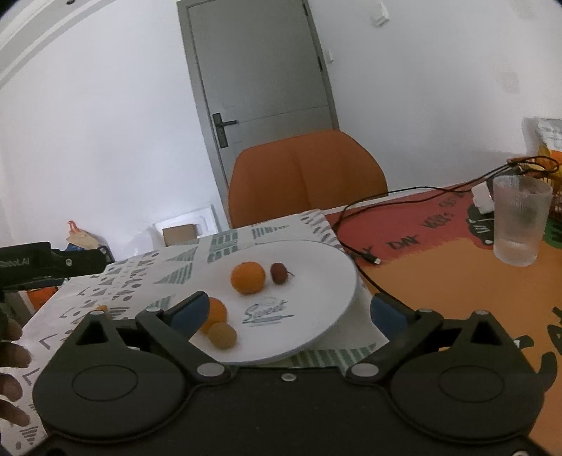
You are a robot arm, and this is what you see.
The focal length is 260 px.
From the camera's point of view, is the surface at (140, 165) or the surface at (448, 33) farther away?
[A] the surface at (448, 33) [B] the surface at (140, 165)
B
Which has the lower depth value, the surface at (270, 445) or the surface at (438, 183)?
[A] the surface at (438, 183) [B] the surface at (270, 445)
B
Which is the more distant of the surface at (110, 216) and the surface at (341, 48)?
[A] the surface at (110, 216) [B] the surface at (341, 48)
A
Tell me how far into the scene the surface at (172, 98) sits, measured from the camera.
[A] 1.44 m [B] 5.20 m [C] 2.21 m [D] 3.39 m
A
How far apart are the surface at (110, 216) and the surface at (172, 98) in real space, point to point?
[A] 0.12 m [B] 0.48 m [C] 0.24 m [D] 0.97 m
D
